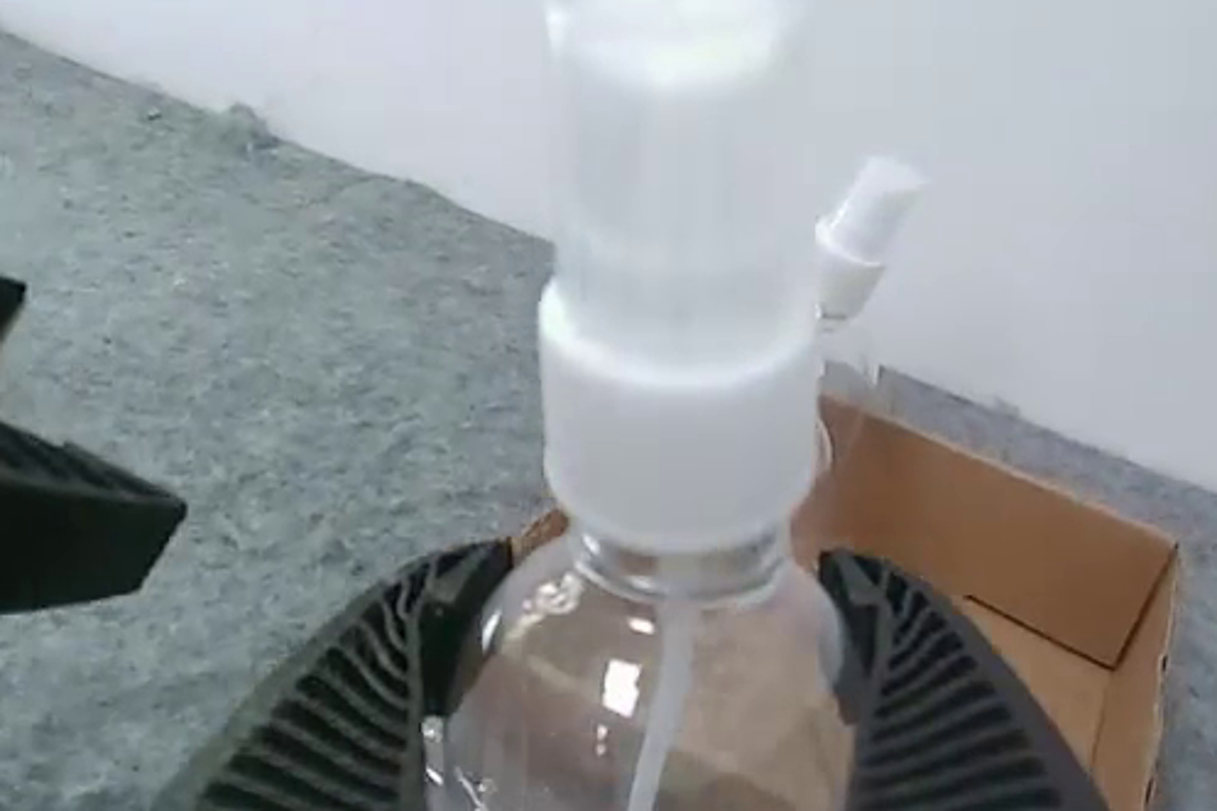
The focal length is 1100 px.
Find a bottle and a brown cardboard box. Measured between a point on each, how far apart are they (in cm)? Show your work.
Bottle: pixel (640, 746), depth ~ 9.5 cm
Brown cardboard box: pixel (1063, 584), depth ~ 36.1 cm
Offset across the image ~ 13.6 cm
Depth offset = 36.1 - 9.5 = 26.6 cm
Total distance = sqrt(offset across the image**2 + depth offset**2) = sqrt(13.6**2 + 26.6**2) = 29.9 cm
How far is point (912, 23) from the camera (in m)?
0.453
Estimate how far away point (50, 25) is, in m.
0.629
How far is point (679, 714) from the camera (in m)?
0.096
